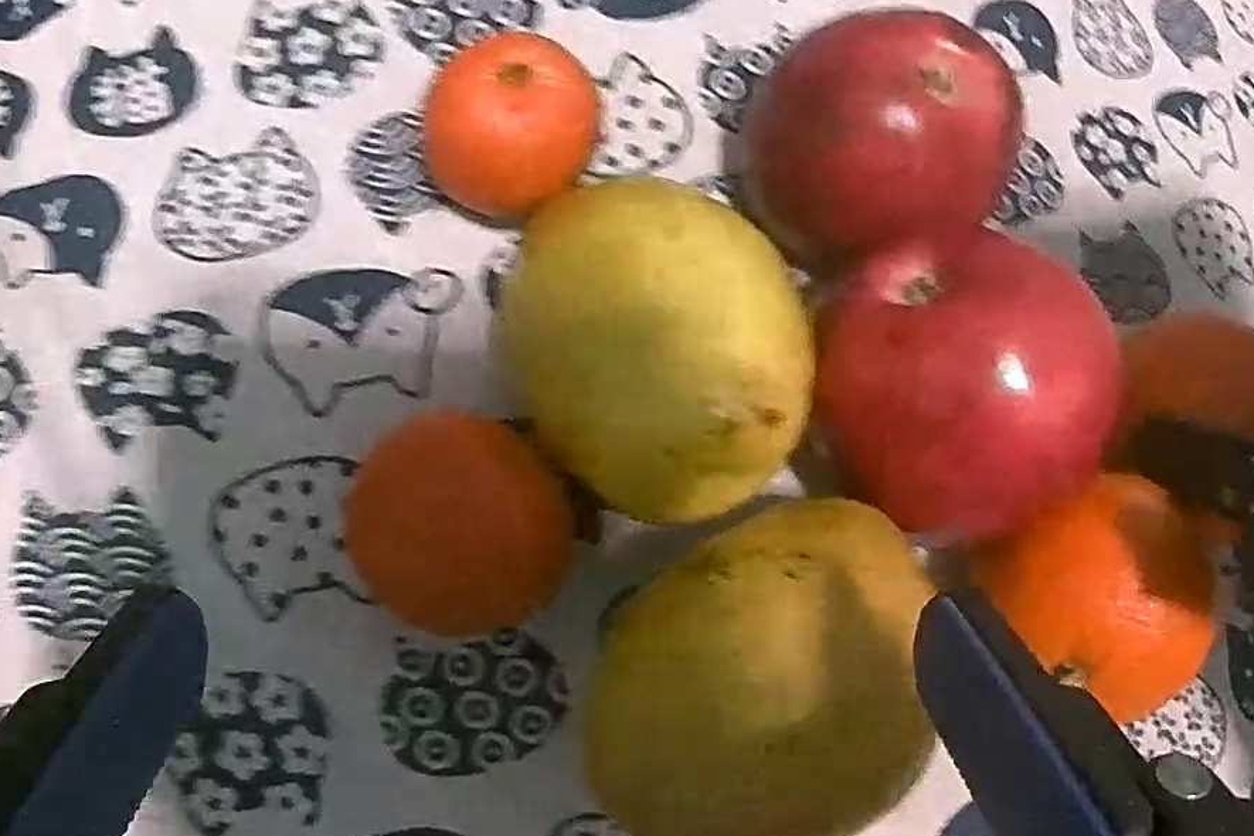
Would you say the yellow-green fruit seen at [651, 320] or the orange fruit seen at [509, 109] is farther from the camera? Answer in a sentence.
Of the yellow-green fruit seen at [651, 320] and the orange fruit seen at [509, 109], the more distant from the viewpoint is the orange fruit.
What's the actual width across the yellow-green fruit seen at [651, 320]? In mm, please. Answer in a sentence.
The width of the yellow-green fruit seen at [651, 320] is 57 mm.
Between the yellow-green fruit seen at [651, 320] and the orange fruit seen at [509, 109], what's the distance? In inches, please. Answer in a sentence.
The direct distance between the yellow-green fruit seen at [651, 320] and the orange fruit seen at [509, 109] works out to 2.6 in.
